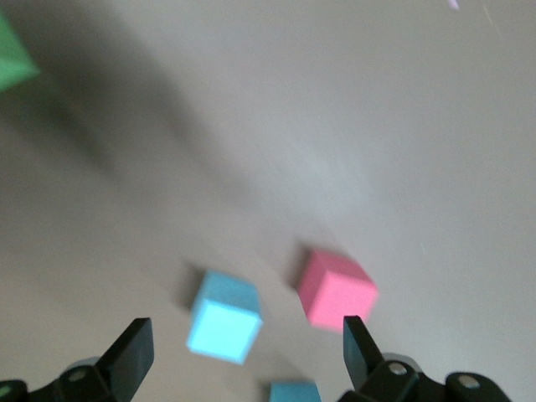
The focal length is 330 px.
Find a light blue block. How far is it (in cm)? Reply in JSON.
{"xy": [226, 310], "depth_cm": 32.2}
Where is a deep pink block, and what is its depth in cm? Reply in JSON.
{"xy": [336, 289], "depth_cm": 33.6}
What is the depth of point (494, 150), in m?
0.37
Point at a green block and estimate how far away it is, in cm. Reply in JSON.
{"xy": [18, 67], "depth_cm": 24.3}
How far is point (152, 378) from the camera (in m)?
0.40
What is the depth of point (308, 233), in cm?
37.5
